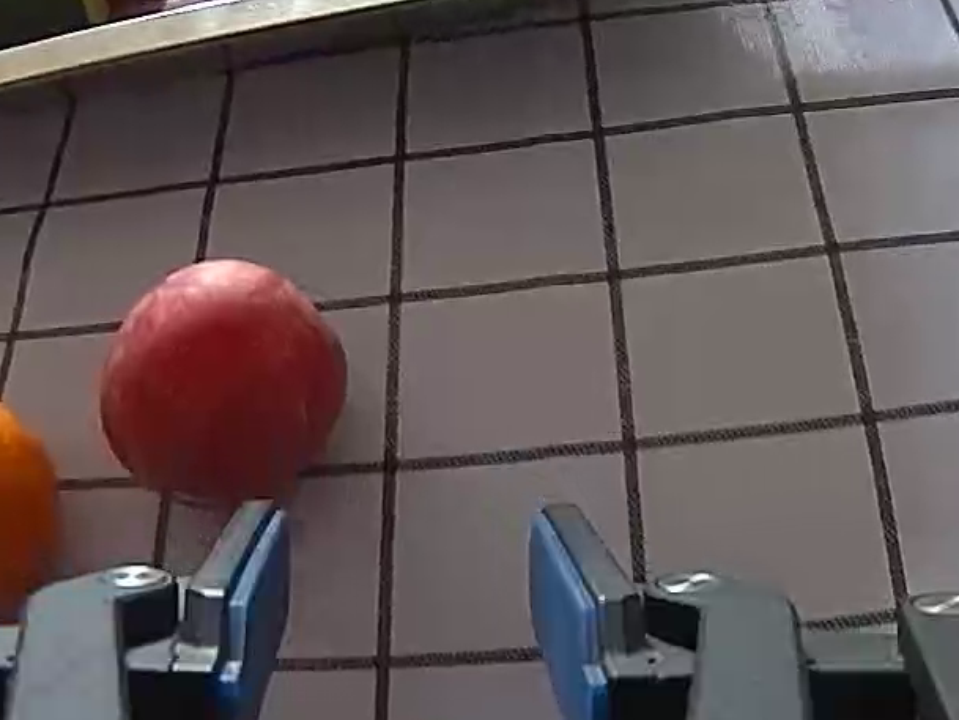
(1) Measure the width of the red fruit @ [227, 372] from the image.
Solution: 38 millimetres
(2) Let me know the depth of the red fruit @ [227, 372].
Solution: 178 millimetres
